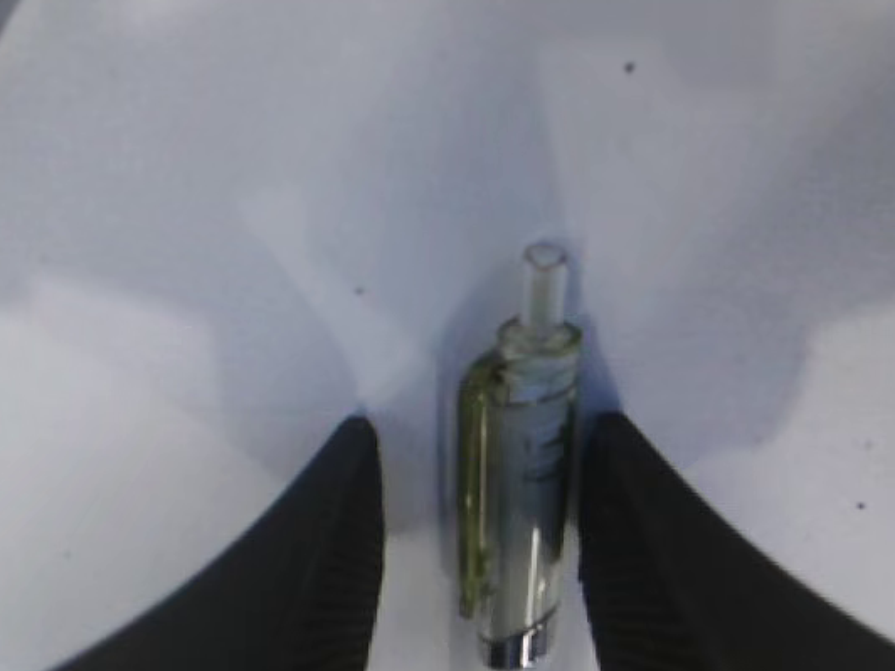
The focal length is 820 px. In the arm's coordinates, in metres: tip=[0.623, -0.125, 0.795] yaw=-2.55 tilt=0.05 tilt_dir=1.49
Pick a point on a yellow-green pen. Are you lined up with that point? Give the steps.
Yellow-green pen: at (518, 466)
Going straight down, the gripper lands at: (478, 440)
Offset right in the image ≈ 0.006 m
Offset up in the image ≈ 0.005 m, after correcting for the viewing angle (in raw pixels, the point is below the landing spot)
Image right, in the arm's axes = (cos(yaw), sin(yaw)) = (cos(-2.55), sin(-2.55)) = (-0.830, -0.558)
Image up, in the arm's axes = (-sin(yaw), cos(yaw)) = (0.558, -0.830)
Move = offset right × image right + offset up × image up = 0.006 × (-0.830, -0.558) + 0.005 × (0.558, -0.830) = (-0.002, -0.007) m
New position = tip + move = (0.623, -0.125) + (-0.002, -0.007) = (0.621, -0.132) m
Distance to move = √((-0.002)² + (-0.007)²) = 0.007 m
Lined up (within 0.02 m)? 0.007 < 0.02, so yes
